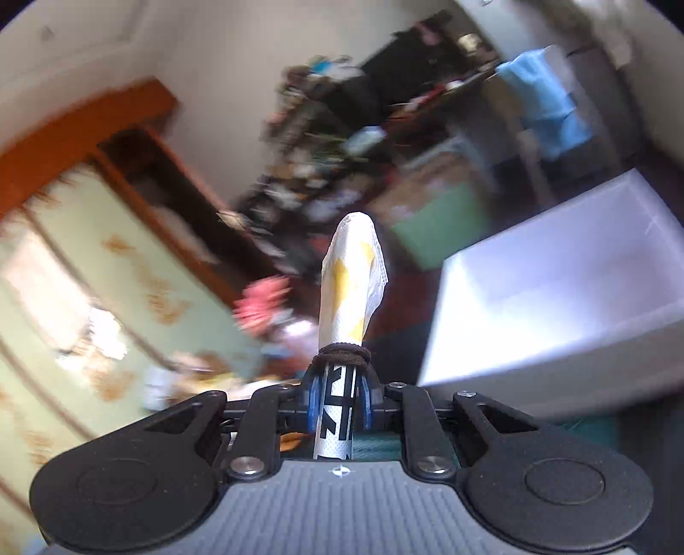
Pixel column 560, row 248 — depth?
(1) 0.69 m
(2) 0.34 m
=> (2)
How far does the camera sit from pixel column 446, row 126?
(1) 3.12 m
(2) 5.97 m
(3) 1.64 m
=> (3)
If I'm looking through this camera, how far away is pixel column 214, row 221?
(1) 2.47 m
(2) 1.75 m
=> (1)
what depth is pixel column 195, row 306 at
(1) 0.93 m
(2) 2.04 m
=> (2)
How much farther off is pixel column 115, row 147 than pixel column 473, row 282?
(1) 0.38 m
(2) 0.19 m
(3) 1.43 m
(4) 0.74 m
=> (3)
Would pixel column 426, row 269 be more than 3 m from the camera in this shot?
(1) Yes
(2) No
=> (2)
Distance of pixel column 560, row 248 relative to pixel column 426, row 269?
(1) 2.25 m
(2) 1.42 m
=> (2)
